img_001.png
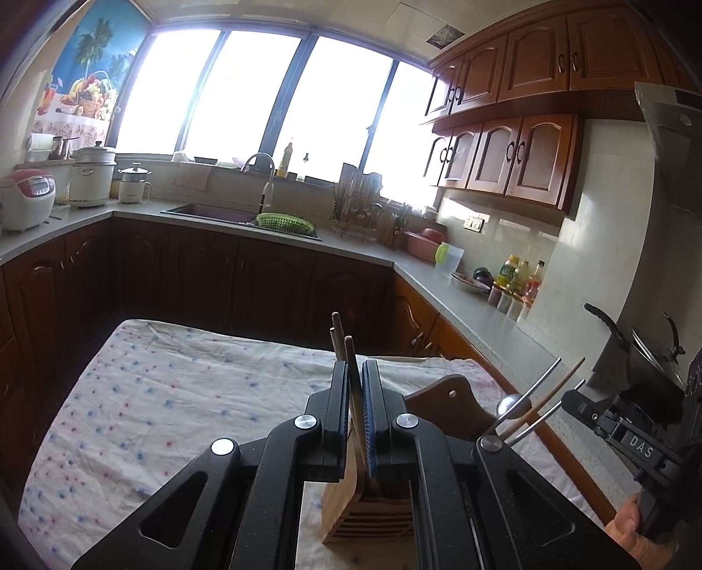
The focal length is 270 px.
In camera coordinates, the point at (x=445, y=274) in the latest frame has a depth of 131 centimeters.
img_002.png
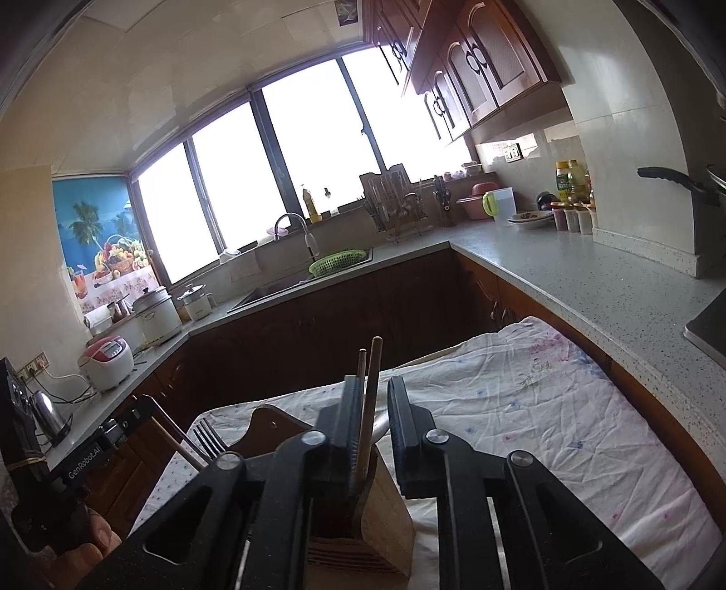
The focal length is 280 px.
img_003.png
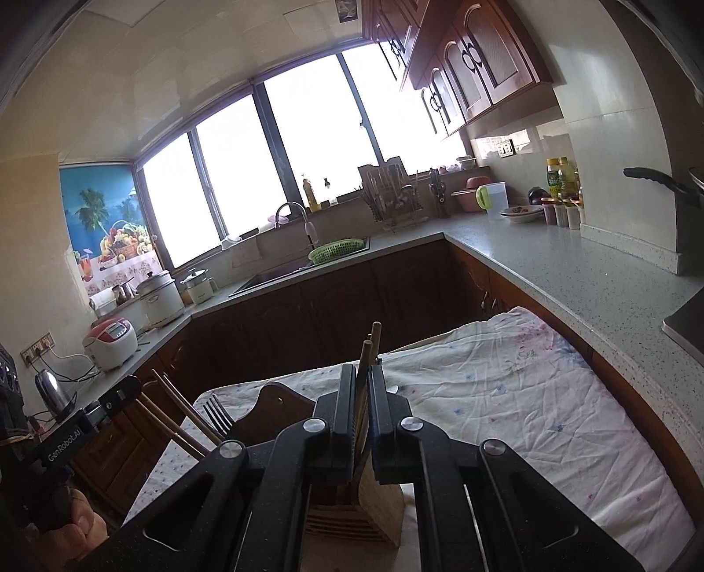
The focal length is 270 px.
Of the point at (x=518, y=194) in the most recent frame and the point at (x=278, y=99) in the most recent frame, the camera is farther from the point at (x=278, y=99) in the most recent frame.
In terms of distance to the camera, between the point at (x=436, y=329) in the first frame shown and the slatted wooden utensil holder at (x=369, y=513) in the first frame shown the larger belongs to the point at (x=436, y=329) in the first frame shown.
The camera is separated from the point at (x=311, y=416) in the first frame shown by 8 centimeters.
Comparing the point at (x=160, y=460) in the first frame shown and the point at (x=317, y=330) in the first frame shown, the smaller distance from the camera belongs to the point at (x=160, y=460) in the first frame shown.
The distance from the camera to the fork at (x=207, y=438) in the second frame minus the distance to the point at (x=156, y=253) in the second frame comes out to -164 centimeters.
